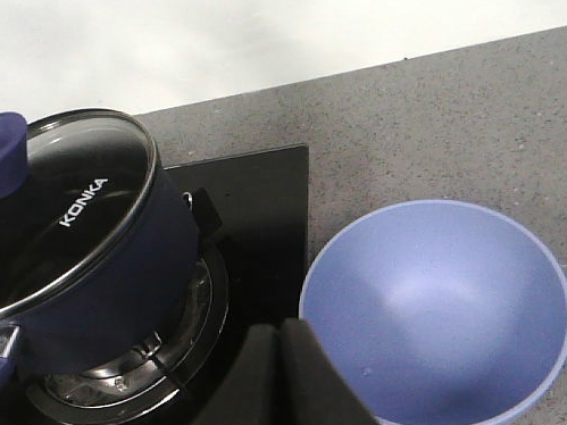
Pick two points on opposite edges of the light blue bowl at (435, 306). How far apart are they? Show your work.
Actual size ≈ 15.0 cm
Edge pixels: (365, 215), (525, 412)
Size in the image = √((525 - 365)² + (412 - 215)²) = 254 px
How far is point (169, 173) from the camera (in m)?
0.556
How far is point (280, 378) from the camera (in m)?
0.092
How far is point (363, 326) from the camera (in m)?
0.379
